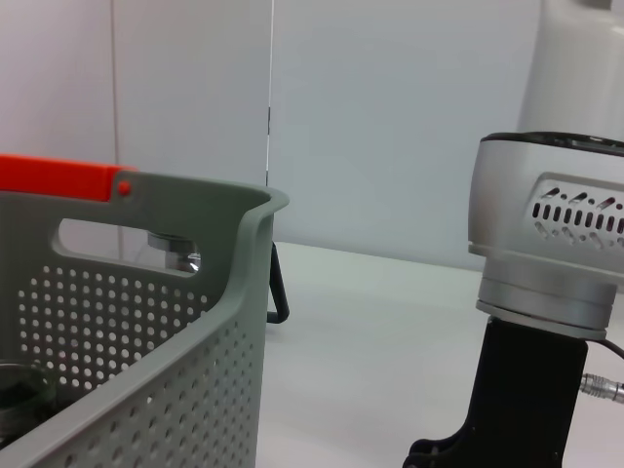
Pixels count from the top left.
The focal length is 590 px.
1. Let me know the depth of the spot at (39, 27).
about 0.482 m
2. Which is the more distant of the spot at (420, 191) and the spot at (551, 282)?
the spot at (420, 191)
3. How far into the scene is the spot at (566, 290), counting from the camera?
about 0.267 m
